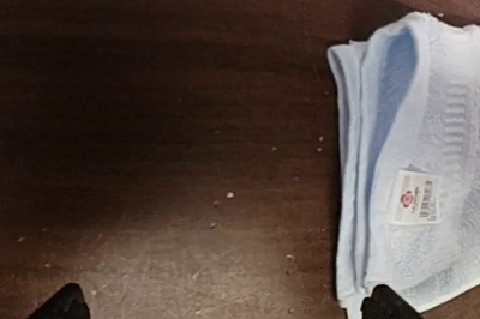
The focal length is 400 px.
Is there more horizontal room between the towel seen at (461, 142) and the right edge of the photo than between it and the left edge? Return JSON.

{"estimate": "no"}

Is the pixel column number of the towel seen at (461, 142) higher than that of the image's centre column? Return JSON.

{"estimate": "yes"}

